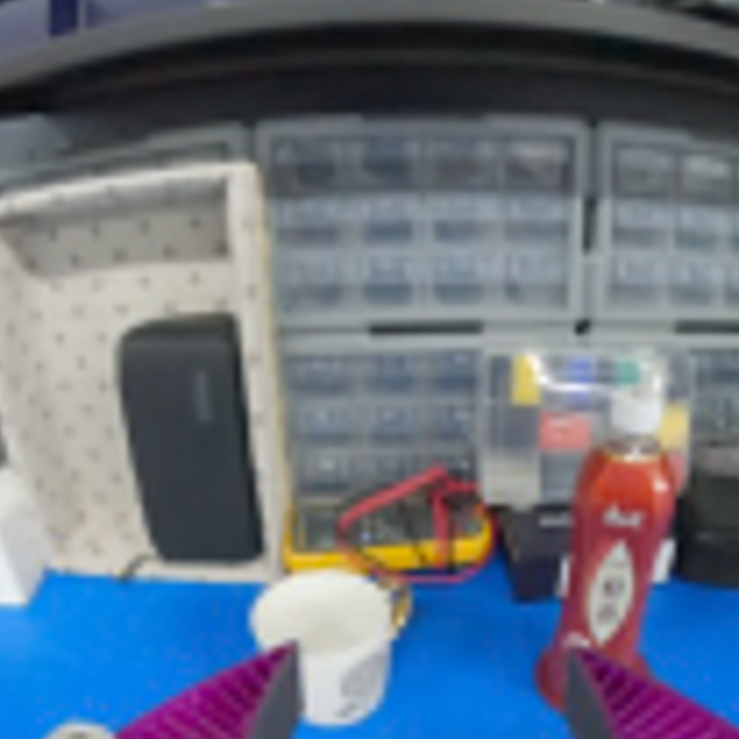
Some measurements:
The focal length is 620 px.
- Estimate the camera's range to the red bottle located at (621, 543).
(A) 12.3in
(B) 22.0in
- (A)
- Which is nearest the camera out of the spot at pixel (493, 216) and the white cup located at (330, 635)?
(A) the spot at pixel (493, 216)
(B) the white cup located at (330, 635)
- (B)
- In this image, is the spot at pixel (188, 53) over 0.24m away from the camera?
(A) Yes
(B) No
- (A)
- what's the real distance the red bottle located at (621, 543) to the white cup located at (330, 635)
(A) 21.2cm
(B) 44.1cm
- (A)
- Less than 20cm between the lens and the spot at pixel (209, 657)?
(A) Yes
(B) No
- (B)
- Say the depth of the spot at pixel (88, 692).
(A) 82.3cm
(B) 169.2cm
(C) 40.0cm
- (C)
